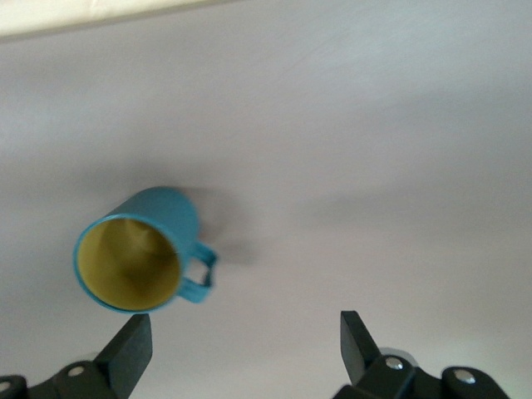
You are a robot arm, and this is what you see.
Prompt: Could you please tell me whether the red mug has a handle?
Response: Yes, it has a handle, though the mug is actually blue on the outside rather than red.

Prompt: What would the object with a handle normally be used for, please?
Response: It is a mug, normally used for drinking beverages such as coffee or tea.

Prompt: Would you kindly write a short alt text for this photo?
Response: A blue mug with a yellow interior lies on its side on a pale surface, with two black gripper fingers at the bottom edge.

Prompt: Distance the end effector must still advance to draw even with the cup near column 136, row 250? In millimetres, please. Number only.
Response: 137

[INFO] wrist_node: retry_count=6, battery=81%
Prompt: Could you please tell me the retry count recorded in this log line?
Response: The retry count recorded is 6.

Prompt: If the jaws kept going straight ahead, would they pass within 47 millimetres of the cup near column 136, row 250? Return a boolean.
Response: false

